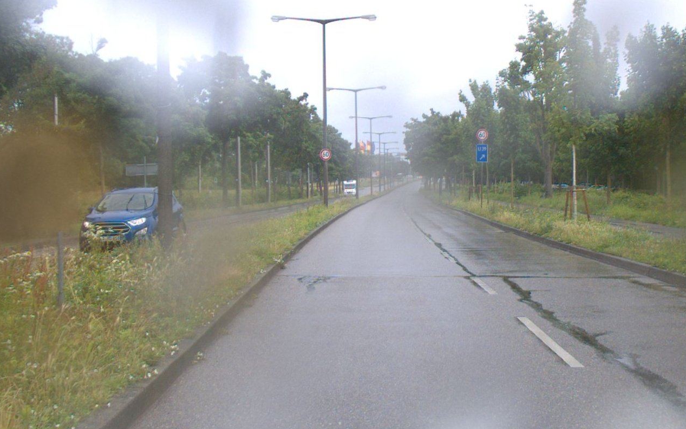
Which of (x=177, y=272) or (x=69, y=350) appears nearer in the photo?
(x=69, y=350)

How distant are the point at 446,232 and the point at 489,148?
4862mm

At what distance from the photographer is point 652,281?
565 inches

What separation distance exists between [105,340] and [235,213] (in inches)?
2179

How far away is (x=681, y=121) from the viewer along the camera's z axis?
574 inches

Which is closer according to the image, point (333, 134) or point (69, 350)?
point (69, 350)

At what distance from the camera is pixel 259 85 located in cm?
6199

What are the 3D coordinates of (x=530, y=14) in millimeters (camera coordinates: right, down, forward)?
(14091, -14333, 64564)

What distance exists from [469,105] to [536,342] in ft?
139

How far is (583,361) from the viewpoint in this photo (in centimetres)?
783

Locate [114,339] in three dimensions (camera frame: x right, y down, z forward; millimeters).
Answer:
(-1927, 1009, 7575)

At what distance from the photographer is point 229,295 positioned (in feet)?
35.7

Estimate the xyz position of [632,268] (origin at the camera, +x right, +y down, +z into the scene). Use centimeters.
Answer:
(553, 99, 1649)

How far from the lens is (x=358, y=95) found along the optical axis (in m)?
46.6

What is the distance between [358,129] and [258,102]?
47.6 ft

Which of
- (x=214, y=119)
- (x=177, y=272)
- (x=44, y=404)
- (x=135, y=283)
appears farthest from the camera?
(x=214, y=119)

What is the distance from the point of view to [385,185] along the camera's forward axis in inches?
1834

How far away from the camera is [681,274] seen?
46.8ft

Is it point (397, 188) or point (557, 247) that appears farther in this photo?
point (397, 188)

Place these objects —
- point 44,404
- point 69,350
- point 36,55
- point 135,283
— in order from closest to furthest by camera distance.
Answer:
point 44,404
point 69,350
point 135,283
point 36,55

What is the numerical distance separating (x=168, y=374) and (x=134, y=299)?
2.35 meters

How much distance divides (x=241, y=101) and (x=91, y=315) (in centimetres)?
5101

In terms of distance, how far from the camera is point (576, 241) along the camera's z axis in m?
21.8
